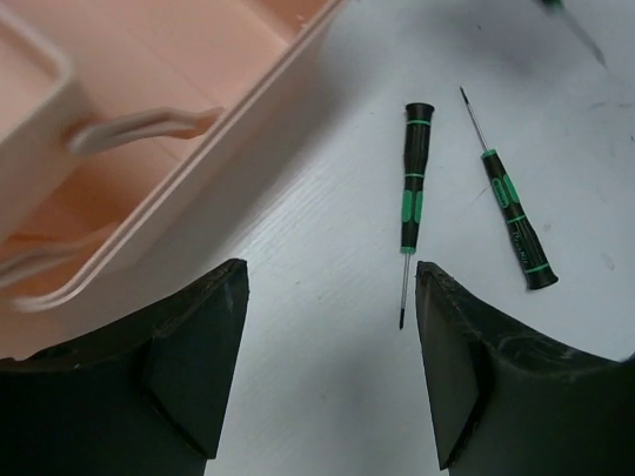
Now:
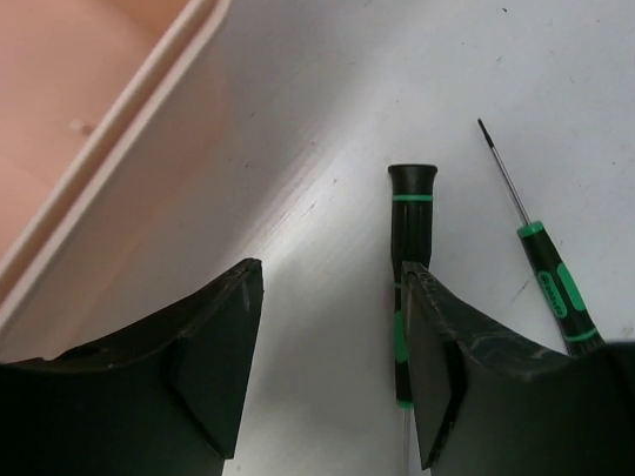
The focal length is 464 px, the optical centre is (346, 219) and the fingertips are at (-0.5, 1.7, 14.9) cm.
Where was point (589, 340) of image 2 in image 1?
[521, 220]
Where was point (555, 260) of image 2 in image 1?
[502, 172]
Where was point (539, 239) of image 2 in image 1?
[493, 159]
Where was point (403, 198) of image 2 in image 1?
[414, 121]
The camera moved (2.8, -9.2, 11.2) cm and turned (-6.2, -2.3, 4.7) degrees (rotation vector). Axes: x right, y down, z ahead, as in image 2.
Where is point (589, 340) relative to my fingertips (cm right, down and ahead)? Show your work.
In image 1: (521, 220)
Lens distortion: small
Without the rotation = (521, 220) rotated by (6.2, 2.3, -4.7) degrees = (541, 154)
Disparity in y = 154 - 340 = -186 px
Pixels from centre = 154 - 219 = -65 px
Depth = (focal length × move down - pixels from centre × move ahead) / disparity = (464 × (-9.2) - (-65) × 11.2) / (-186) = (-4268.8 - (-728)) / (-186) = -3540.8 / (-186) = 19.0 cm
Right of the camera ≈ 10.1 cm
Down from the camera ≈ 5.0 cm
Offset = (right, down, depth) - fingertips = (10.1, 5.0, 19.0) - (-0.5, 1.7, 14.9) = (10.6, 3.3, 4.1) cm
Between the fingers? no
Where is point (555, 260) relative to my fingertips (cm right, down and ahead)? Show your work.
In image 1: (502, 172)
Lens distortion: small
Without the rotation = (502, 172) rotated by (6.2, 2.3, -4.7) degrees = (520, 106)
Disparity in y = 106 - 260 = -154 px
Pixels from centre = 106 - 219 = -113 px
Depth = (focal length × move down - pixels from centre × move ahead) / disparity = (464 × (-9.2) - (-113) × 11.2) / (-154) = (-4268.8 - (-1265.6)) / (-154) = -3003.2 / (-154) = 19.5 cm
Right of the camera = (x - centre x) × depth / focal length = (555 - 346) × 19.5 / 464 = 8.8 cm
Down from the camera = (y - centre y) × depth / focal length = (260 - 219) × 19.5 / 464 = 1.7 cm
Offset = (right, down, depth) - fingertips = (8.8, 1.7, 19.5) - (-0.5, 1.7, 14.9) = (9.3, 0.0, 4.6) cm
Between the fingers? no
